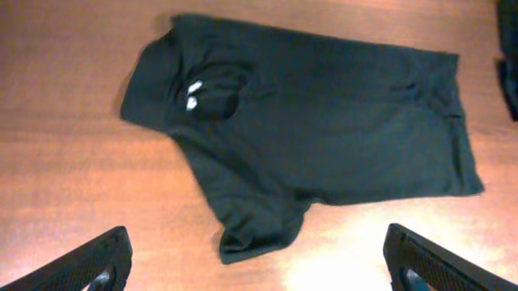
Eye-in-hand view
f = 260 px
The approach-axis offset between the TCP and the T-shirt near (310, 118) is 36.0 cm.
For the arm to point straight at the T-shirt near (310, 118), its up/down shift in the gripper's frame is 8.5 cm down.
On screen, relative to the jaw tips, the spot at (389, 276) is lower.
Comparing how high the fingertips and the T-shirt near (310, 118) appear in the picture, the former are lower.
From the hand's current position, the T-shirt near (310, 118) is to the right.
